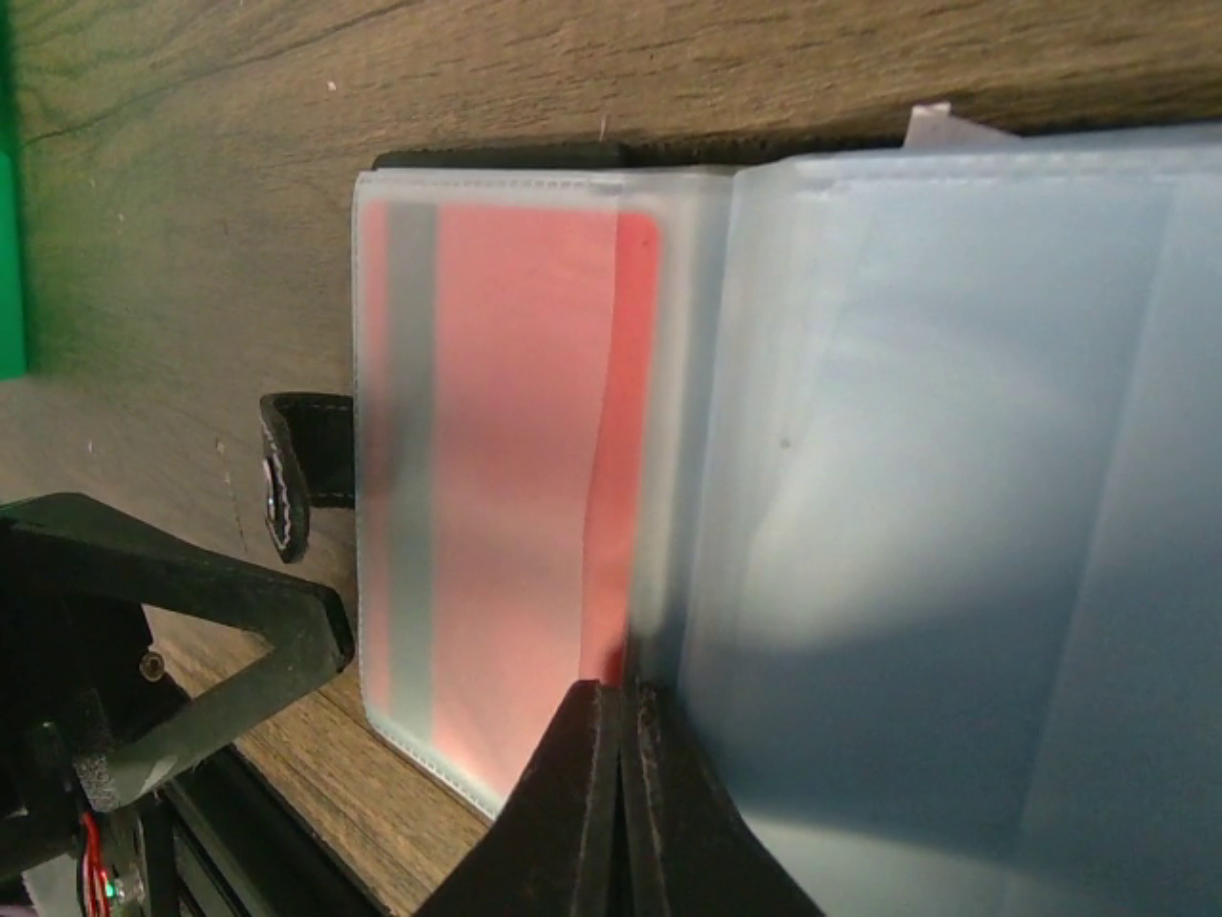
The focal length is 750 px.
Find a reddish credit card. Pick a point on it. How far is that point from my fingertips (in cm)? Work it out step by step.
Where the fingertips would meet: at (619, 727), depth ≈ 9.5 cm
Reddish credit card: at (503, 444), depth ≈ 9.8 cm
Forward = object depth − fingertip depth = 9.8 − 9.5 = 0.3 cm
Right of the fingertips ≈ -1.5 cm
Down from the fingertips ≈ -3.6 cm
Total distance = √(forward² + right² + down²) = √(0.3² + (-1.5)² + (-3.6)²) = 3.9 cm
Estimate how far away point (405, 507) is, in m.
0.115
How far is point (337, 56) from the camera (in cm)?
13.3
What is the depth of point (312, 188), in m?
0.144
